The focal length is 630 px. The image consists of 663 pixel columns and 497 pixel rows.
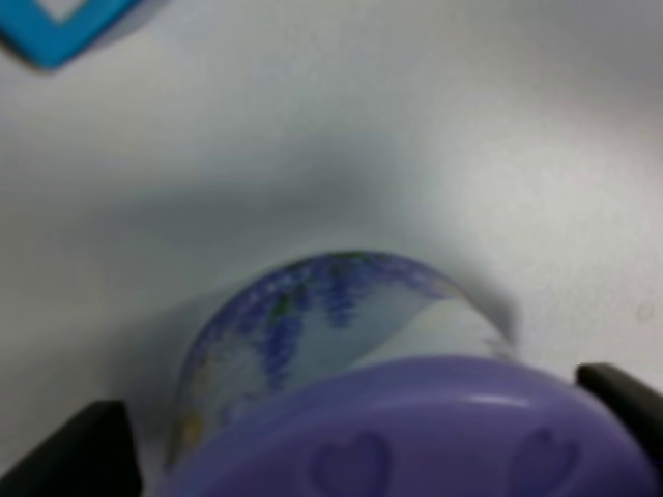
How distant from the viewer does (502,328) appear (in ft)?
0.377

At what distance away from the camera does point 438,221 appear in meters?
0.106

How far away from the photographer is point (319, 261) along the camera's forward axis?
0.105 meters

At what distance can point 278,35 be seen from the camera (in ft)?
0.302

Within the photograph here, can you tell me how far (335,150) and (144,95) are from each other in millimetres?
29

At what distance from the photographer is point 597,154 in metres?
0.105

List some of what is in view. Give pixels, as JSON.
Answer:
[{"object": "jar", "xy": [394, 415]}]

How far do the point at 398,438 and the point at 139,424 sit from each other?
58 mm

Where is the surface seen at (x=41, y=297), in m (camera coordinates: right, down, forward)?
(-0.046, 0.008, 0.101)

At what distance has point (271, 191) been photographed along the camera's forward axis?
10.0cm

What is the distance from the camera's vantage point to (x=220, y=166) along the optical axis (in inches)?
3.84

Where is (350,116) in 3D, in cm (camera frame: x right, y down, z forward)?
(0.3, -2.0, 9.7)

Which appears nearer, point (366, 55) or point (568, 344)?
point (366, 55)

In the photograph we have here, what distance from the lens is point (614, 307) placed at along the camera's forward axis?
11.7 cm

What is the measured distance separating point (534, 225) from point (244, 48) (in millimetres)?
56
